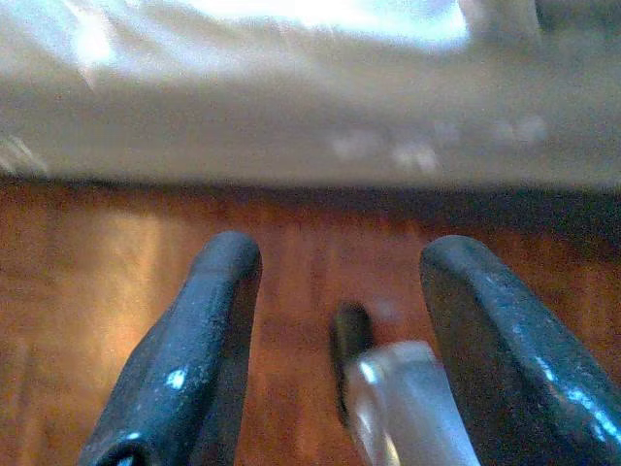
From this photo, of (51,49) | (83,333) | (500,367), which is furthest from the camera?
(83,333)

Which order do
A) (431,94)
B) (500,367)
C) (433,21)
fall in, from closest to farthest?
(500,367) < (433,21) < (431,94)

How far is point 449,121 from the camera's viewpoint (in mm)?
310

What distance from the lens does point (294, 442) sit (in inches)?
24.32

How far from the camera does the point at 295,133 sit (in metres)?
0.346

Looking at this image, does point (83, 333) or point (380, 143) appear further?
point (83, 333)

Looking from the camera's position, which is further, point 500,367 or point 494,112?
point 494,112

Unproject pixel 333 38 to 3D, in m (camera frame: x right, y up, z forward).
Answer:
(0.013, 0.137, 0.271)

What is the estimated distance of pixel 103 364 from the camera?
652mm

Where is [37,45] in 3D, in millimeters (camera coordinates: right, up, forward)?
(-222, 151, 308)

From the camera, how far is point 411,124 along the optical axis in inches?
12.56

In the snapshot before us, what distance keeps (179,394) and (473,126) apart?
317 mm

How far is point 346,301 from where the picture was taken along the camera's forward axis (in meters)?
0.644

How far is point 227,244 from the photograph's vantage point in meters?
0.091

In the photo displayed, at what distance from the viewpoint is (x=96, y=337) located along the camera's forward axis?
0.658m

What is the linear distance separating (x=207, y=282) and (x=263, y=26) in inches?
10.08

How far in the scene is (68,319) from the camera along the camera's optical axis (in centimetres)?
66.7

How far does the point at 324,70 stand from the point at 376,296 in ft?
1.418

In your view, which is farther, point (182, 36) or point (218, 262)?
point (182, 36)

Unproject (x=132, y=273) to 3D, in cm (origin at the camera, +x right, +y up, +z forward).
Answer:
(-31.5, -6.8, 66.8)

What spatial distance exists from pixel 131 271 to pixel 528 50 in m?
0.649

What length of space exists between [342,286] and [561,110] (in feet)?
1.408

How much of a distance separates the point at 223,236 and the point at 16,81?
351mm
